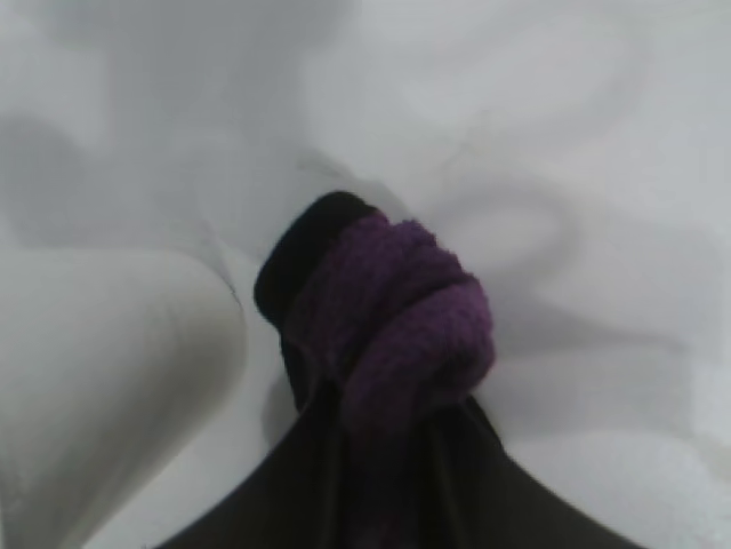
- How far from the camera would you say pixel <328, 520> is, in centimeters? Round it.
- 7 centimeters
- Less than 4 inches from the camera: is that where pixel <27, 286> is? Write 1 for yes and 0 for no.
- 0
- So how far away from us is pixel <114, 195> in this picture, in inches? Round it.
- 7 inches
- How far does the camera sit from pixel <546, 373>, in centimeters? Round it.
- 14 centimeters
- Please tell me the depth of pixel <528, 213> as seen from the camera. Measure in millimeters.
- 138 millimeters
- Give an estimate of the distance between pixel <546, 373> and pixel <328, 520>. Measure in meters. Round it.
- 0.08 meters
